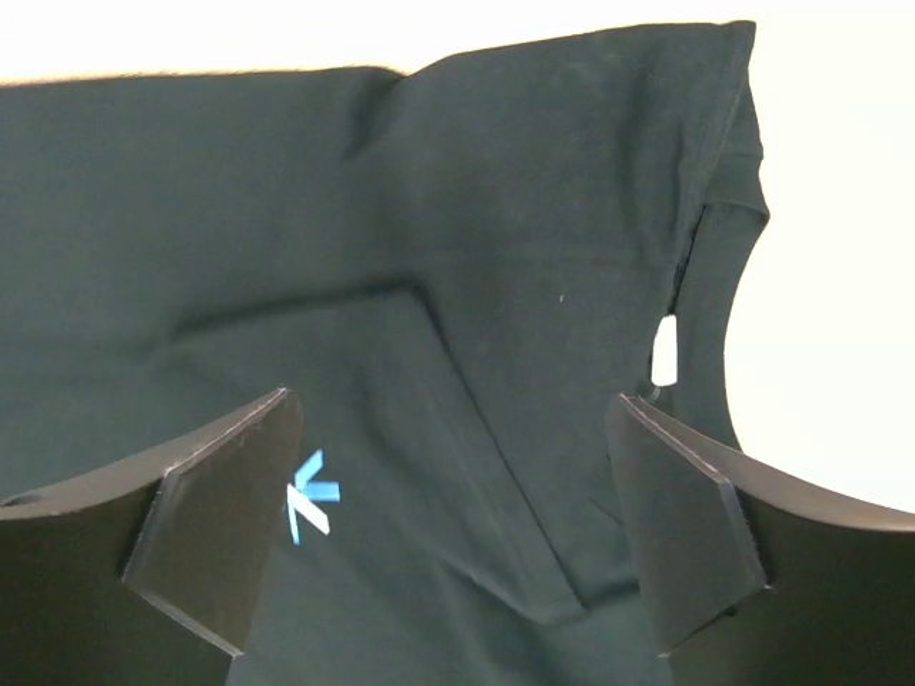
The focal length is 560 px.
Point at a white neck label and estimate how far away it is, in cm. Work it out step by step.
Location: (664, 349)
Opposite edges: (664, 317), (664, 385)
Size in the image = 385 - 317 = 68 px
Real size ~ 3.2 cm
Distance from the camera = focal length * real size / size in the image = 560 * 3.2 / 68 = 26.4 cm
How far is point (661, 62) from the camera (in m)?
0.242
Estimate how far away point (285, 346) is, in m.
0.280
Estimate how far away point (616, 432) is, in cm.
14.6
